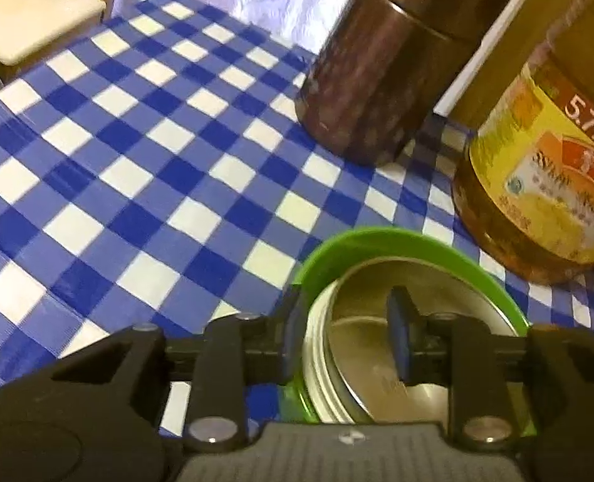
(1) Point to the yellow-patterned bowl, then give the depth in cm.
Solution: I don't see any yellow-patterned bowl in this image.
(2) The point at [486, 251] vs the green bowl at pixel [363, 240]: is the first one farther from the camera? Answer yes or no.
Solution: yes
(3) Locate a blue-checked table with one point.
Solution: [113, 174]
